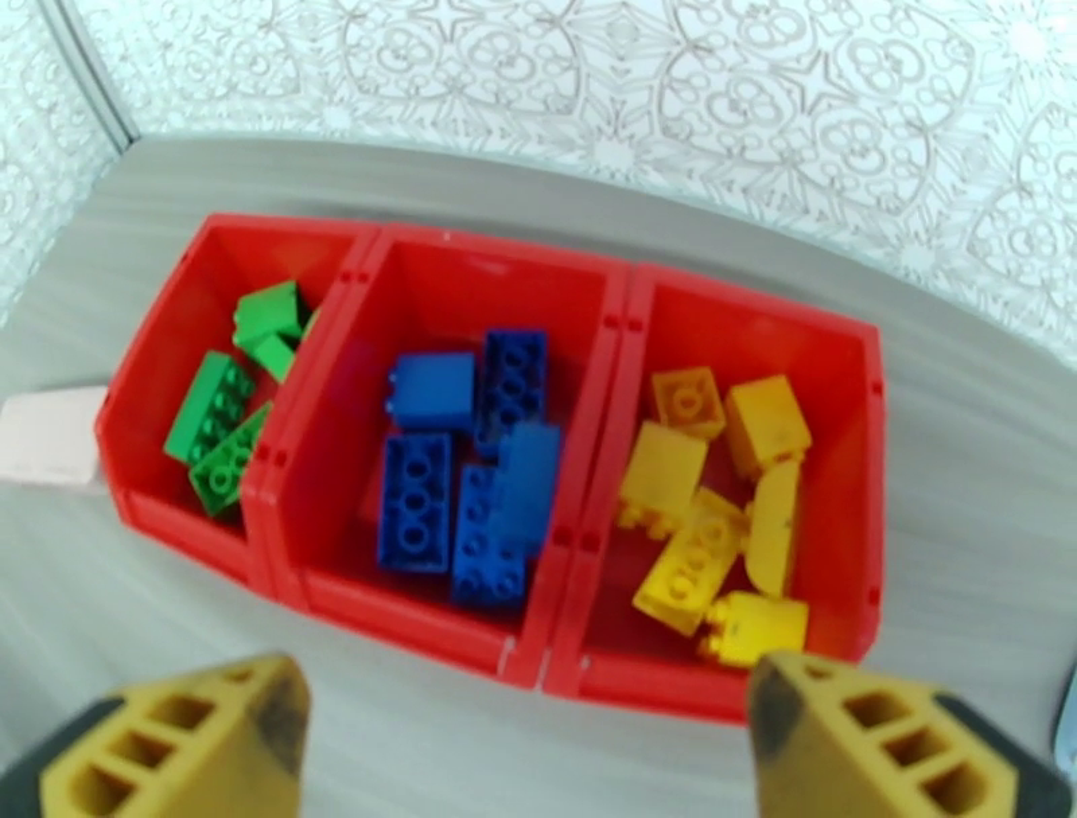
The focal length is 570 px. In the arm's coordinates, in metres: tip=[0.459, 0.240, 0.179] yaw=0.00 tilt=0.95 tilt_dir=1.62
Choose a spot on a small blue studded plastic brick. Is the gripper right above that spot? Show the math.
Small blue studded plastic brick: at (431, 385)
Where the gripper would land: (559, 685)
Error right in the picture ≈ -0.058 m
Error up in the picture ≈ 0.134 m
Picture right, in the arm's axes = (cos(yaw), sin(yaw)) = (cos(0.00), sin(0.00)) = (1.000, 0.000)
Picture up, in the arm's axes = (-sin(yaw), cos(yaw)) = (0.000, 1.000)
Move = error right × picture right + error up × picture up = -0.058 × (1.000, 0.000) + 0.134 × (0.000, 1.000) = (-0.058, 0.134) m
Goal = tip + move = (0.459, 0.240) + (-0.058, 0.134) = (0.401, 0.374) m
Distance to move = √((-0.058)² + 0.134²) = 0.146 m
Lined up (within 0.02 m)? 0.146 ≥ 0.02, so no
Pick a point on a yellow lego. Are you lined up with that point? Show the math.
Yellow lego: at (768, 432)
Where the gripper would land: (559, 685)
Error right in the picture ≈ 0.100 m
Error up in the picture ≈ 0.107 m
Picture right, in the arm's axes = (cos(yaw), sin(yaw)) = (cos(0.00), sin(0.00)) = (1.000, 0.000)
Picture up, in the arm's axes = (-sin(yaw), cos(yaw)) = (0.000, 1.000)
Move = error right × picture right + error up × picture up = 0.100 × (1.000, 0.000) + 0.107 × (0.000, 1.000) = (0.100, 0.107) m
Goal = tip + move = (0.459, 0.240) + (0.100, 0.107) = (0.559, 0.347) m
Distance to move = √(0.100² + 0.107²) = 0.146 m
Lined up (within 0.02 m)? 0.146 ≥ 0.02, so no
